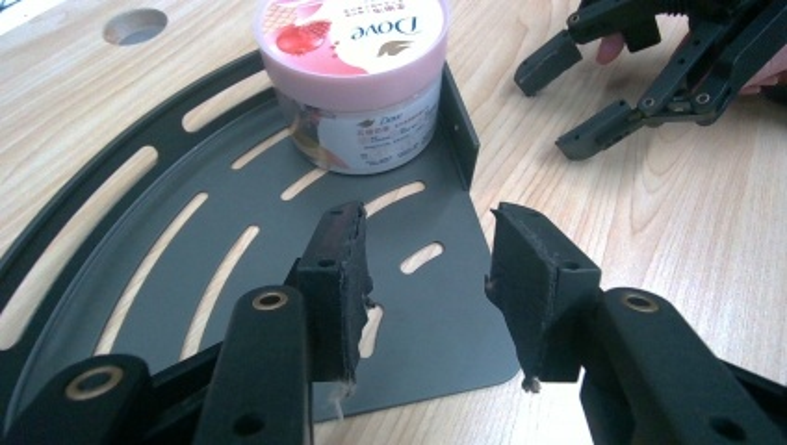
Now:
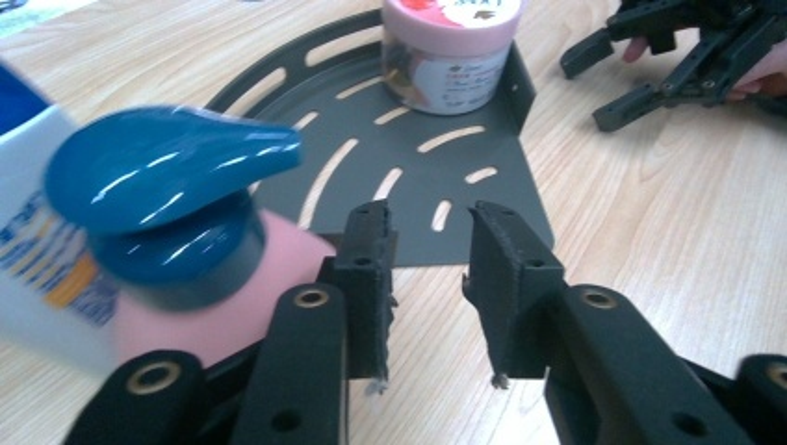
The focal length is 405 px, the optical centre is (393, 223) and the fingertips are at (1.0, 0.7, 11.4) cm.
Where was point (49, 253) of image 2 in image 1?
out of view
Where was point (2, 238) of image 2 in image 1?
out of view
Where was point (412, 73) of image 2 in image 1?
[315, 132]
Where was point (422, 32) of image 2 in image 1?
[311, 87]
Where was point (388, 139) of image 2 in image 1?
[300, 220]
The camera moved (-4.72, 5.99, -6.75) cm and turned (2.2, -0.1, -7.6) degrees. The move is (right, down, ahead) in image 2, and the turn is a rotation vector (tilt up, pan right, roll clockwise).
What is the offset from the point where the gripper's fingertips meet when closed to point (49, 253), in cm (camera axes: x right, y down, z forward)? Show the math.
Match in image 1: out of view, so can't triangulate
Depth by eye ≈ 10.7 cm
Right of the camera = (x - centre x) × depth / focal length = (49 - 393) × 10.7 / 405 = -9.1 cm
Down from the camera = (y - centre y) × depth / focal length = (253 - 223) × 10.7 / 405 = 0.8 cm
From the fingertips = (right, down, depth) - fingertips = (-9.1, 0.8, 10.7) - (1.0, 0.7, 11.4) = (-10.1, 0.1, -0.7) cm
Would the fingertips close on that exact spot? no
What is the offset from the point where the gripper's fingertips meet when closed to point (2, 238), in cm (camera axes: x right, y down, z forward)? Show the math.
Match in image 1: out of view, so can't triangulate
Depth by eye ≈ 9.5 cm
Right of the camera = (x - centre x) × depth / focal length = (2 - 393) × 9.5 / 405 = -9.2 cm
Down from the camera = (y - centre y) × depth / focal length = (238 - 223) × 9.5 / 405 = 0.4 cm
From the fingertips = (right, down, depth) - fingertips = (-9.2, 0.4, 9.5) - (1.0, 0.7, 11.4) = (-10.2, -0.3, -1.9) cm
Would the fingertips close on that exact spot? no
